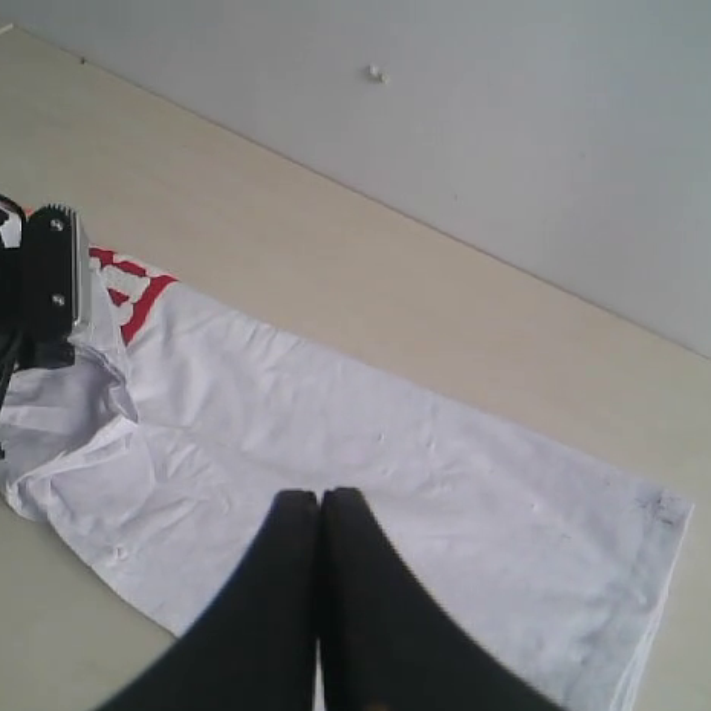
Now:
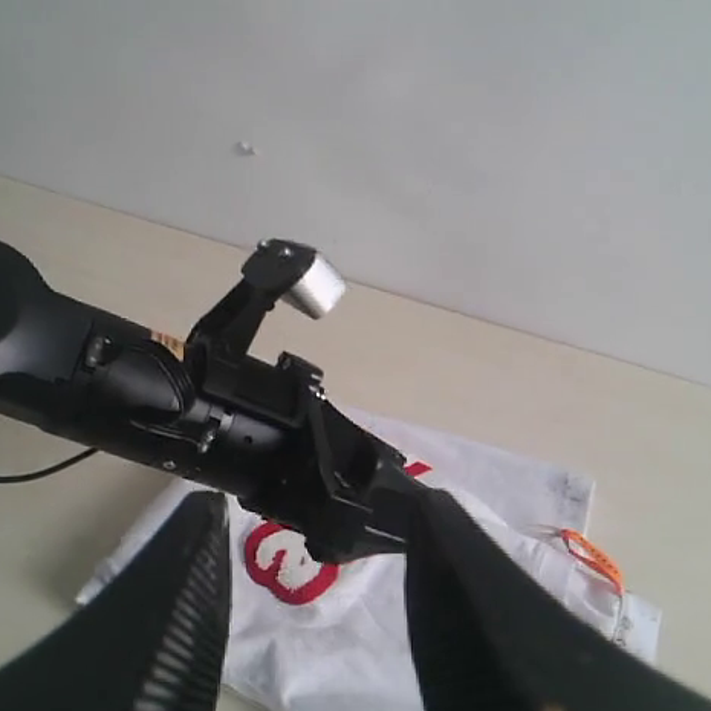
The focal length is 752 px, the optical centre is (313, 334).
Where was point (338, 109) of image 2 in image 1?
[492, 41]
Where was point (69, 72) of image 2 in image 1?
out of view
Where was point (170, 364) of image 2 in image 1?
moved
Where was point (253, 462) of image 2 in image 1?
moved
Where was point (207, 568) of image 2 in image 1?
on the gripper
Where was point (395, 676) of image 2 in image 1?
hidden
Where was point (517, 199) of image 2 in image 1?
[692, 180]
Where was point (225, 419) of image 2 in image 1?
moved
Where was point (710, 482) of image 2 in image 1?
out of view
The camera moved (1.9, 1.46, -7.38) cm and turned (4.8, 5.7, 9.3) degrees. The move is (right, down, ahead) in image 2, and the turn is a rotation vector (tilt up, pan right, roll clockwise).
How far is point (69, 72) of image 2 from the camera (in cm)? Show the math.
Match in image 1: out of view, so can't triangulate
Depth ≈ 76.1 cm
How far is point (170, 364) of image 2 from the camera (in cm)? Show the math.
Match in image 1: it moved, so can't triangulate
Depth ≈ 33.5 cm
